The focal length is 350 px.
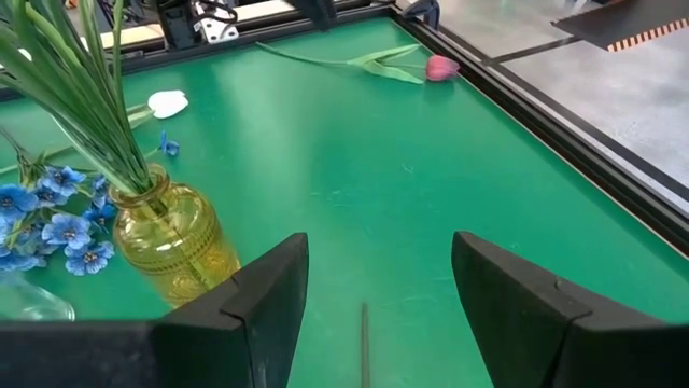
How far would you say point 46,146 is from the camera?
0.429 m

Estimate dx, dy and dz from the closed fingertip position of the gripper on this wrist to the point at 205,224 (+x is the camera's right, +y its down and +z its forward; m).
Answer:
(-0.102, 0.003, 0.122)

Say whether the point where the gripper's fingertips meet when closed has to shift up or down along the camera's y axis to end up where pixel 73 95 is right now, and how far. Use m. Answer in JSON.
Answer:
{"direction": "up", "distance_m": 0.064}

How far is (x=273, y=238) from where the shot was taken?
1.061 ft

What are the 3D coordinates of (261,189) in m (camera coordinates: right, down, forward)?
(-0.085, -0.003, 0.365)

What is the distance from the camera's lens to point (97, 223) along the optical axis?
0.328 m

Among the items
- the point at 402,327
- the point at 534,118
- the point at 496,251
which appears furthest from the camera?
the point at 534,118

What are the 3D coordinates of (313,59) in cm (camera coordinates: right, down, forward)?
(-4.5, -20.8, 54.6)

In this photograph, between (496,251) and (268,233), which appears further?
(268,233)

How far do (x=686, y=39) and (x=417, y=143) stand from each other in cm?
295.5

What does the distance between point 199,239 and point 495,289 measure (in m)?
0.197

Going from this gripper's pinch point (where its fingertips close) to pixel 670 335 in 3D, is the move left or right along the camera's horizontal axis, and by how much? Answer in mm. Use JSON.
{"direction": "right", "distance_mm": 29}

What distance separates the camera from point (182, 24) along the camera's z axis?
21.59 inches

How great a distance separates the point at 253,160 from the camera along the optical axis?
0.396 m

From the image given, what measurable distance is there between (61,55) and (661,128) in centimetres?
229.5

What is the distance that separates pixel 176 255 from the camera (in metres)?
0.221

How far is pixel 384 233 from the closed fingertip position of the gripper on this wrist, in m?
0.215

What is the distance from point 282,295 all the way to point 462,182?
1.036ft

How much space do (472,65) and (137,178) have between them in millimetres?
450

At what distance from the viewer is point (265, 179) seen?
375 mm

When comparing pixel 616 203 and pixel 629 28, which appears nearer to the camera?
pixel 616 203

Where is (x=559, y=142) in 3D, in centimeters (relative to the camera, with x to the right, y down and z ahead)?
(24.1, -5.5, 38.3)

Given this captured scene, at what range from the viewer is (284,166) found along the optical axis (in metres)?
0.386

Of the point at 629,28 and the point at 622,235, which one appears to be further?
the point at 629,28

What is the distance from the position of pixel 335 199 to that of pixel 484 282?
0.885ft

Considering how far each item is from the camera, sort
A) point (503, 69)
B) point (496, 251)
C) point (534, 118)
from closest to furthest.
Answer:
point (496, 251) → point (534, 118) → point (503, 69)

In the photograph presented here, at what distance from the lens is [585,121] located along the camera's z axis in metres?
1.749
